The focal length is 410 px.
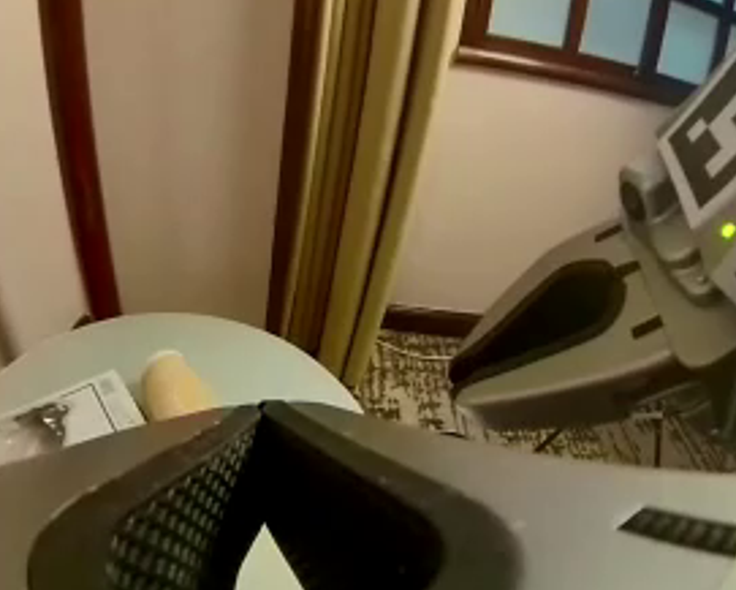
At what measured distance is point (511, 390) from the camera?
0.183 m

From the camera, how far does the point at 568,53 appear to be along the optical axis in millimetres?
1006

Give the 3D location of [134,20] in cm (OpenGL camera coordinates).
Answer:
(-44.2, 53.5, -59.3)

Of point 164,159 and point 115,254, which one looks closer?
point 164,159

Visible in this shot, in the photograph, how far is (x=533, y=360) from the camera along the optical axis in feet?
0.615

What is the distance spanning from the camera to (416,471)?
83 mm

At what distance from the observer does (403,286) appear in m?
1.407

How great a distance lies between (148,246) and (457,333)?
3.563 ft

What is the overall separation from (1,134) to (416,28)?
0.867 m

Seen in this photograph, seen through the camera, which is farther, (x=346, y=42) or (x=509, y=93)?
(x=509, y=93)

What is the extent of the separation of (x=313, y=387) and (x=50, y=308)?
81.4 centimetres

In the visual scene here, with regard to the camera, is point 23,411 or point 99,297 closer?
point 23,411

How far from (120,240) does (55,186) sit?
8.62 inches

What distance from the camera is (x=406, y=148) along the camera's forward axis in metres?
0.843

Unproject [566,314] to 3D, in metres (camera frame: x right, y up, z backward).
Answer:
(0.100, -0.012, -0.212)

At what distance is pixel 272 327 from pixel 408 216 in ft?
1.565

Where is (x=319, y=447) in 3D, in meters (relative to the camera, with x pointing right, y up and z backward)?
(-0.010, -0.034, -0.091)

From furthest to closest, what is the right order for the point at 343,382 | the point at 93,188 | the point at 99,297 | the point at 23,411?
the point at 343,382 > the point at 99,297 > the point at 93,188 > the point at 23,411

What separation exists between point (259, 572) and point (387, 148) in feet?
2.469

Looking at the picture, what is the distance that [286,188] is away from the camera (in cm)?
85.4

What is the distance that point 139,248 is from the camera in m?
0.932

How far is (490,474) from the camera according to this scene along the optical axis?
8.3cm

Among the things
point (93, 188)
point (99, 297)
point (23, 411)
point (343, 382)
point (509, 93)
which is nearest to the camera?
point (23, 411)
